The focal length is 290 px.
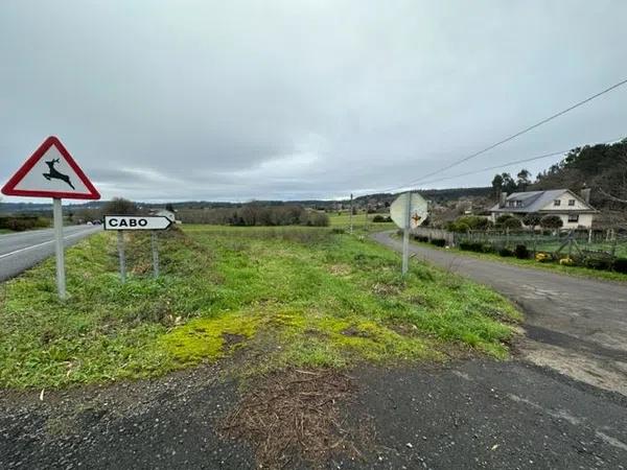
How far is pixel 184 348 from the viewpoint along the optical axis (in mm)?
3148

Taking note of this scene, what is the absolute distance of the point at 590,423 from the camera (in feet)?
7.48

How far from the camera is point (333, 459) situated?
178 centimetres

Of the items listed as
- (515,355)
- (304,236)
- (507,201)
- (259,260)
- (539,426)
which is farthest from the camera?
(507,201)

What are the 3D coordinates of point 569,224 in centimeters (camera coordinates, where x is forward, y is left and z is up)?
(4531, -3992, 171)

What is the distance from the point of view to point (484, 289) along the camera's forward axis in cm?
786

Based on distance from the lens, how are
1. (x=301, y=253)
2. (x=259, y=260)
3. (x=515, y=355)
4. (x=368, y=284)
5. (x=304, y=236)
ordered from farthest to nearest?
(x=304, y=236) > (x=301, y=253) > (x=259, y=260) > (x=368, y=284) > (x=515, y=355)

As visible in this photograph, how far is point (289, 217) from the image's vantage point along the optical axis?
182 feet

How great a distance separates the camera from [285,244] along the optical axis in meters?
21.5

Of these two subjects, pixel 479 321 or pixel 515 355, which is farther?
pixel 479 321

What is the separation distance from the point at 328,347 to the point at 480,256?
20.3 metres

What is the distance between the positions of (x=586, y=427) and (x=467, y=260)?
17.3 metres

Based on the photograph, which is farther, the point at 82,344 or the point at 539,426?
the point at 82,344

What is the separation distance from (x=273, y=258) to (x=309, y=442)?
1065 centimetres

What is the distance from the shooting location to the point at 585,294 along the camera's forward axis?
8.56 meters

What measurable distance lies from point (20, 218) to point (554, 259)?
4950cm

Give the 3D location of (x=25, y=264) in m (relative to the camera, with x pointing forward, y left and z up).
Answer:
(7.14, 7.08, -0.73)

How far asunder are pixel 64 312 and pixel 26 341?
868 millimetres

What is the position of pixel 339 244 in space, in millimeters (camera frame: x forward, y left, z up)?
(23156, -2044, -793)

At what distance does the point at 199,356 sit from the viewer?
3006mm

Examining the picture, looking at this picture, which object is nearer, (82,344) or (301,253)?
(82,344)

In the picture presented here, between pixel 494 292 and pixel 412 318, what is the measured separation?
14.9 ft

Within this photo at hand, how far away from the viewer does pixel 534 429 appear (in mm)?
2152
